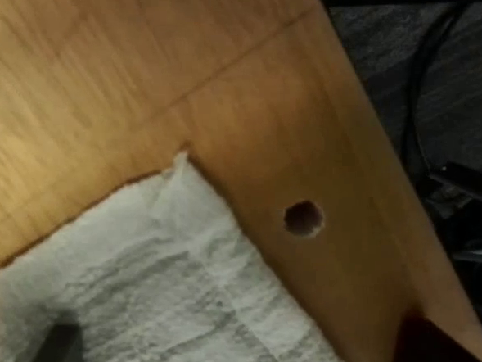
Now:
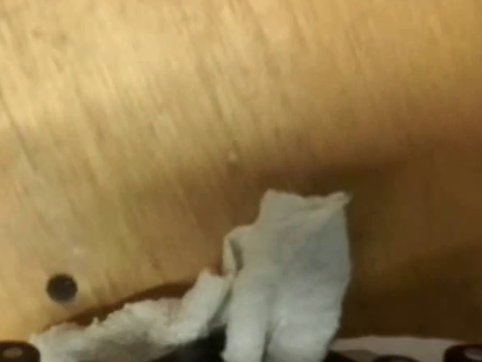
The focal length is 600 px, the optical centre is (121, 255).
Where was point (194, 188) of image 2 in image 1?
out of view
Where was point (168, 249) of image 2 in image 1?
out of view
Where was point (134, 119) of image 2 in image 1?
out of view
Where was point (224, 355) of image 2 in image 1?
on the gripper
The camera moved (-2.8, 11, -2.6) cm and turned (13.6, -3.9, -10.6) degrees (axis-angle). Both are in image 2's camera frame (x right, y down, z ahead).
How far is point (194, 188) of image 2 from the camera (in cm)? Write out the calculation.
Same point in image 1: out of view, so can't triangulate
Estimated depth ≈ 17.7 cm
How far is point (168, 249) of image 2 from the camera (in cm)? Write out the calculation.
Same point in image 1: out of view, so can't triangulate
Estimated depth ≈ 18.0 cm
